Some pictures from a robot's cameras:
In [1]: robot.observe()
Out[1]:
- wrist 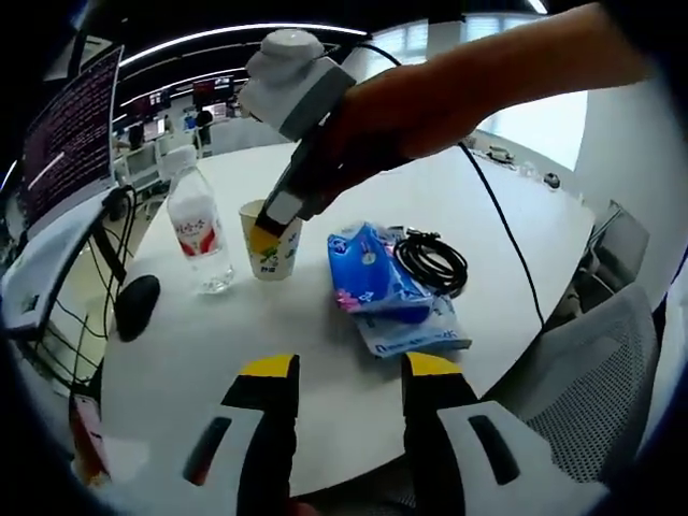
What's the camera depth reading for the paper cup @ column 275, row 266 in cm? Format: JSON {"value_cm": 24.5}
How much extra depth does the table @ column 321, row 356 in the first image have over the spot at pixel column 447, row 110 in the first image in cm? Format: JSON {"value_cm": 9.0}
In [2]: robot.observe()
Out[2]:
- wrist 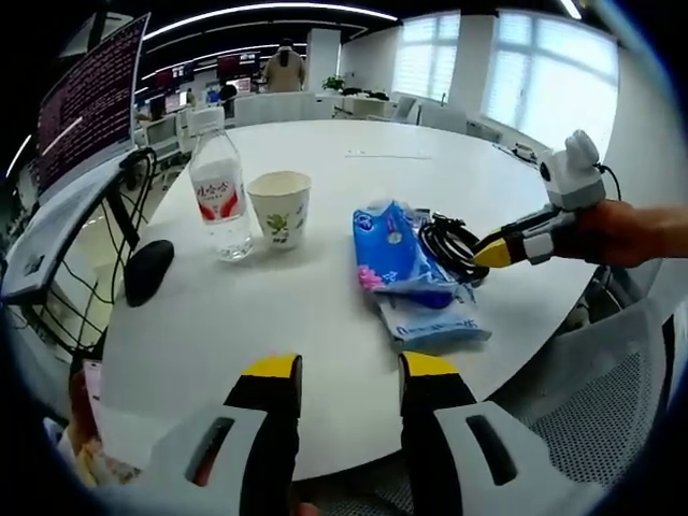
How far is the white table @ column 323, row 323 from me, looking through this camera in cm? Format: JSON {"value_cm": 20.5}
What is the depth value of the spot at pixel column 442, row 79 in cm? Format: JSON {"value_cm": 253.4}
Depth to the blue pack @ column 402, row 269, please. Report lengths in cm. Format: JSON {"value_cm": 23.3}
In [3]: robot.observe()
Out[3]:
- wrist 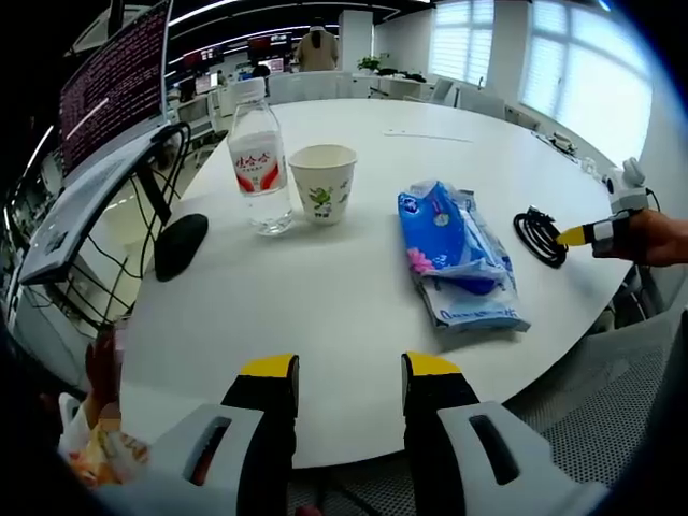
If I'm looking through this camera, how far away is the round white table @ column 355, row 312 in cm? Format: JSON {"value_cm": 19.5}
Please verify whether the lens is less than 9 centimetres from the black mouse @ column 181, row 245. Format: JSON {"value": false}
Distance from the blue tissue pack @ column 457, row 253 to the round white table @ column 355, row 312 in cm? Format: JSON {"value_cm": 11.1}
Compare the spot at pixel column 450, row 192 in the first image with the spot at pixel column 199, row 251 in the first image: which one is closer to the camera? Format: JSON {"value": "spot at pixel column 199, row 251 in the first image"}
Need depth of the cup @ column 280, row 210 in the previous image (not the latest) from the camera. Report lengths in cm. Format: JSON {"value_cm": 22.6}
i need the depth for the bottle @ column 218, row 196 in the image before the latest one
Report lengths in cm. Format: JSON {"value_cm": 18.8}
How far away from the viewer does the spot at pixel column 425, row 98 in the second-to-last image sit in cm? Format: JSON {"value_cm": 301.1}
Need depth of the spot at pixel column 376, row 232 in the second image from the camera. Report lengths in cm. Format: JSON {"value_cm": 27.4}
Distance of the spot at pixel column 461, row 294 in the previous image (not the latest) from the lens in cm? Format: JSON {"value_cm": 22.9}
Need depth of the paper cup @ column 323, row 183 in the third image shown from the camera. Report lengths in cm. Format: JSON {"value_cm": 21.9}
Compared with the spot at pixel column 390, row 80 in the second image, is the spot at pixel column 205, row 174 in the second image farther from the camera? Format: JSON {"value": false}
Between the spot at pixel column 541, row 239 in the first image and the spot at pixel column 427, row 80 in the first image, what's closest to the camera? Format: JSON {"value": "spot at pixel column 427, row 80 in the first image"}
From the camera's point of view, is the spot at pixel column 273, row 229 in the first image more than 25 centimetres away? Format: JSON {"value": false}
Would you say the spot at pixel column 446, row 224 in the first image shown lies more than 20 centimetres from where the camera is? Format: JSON {"value": true}
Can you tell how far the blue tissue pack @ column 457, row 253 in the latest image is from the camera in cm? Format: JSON {"value_cm": 20.0}
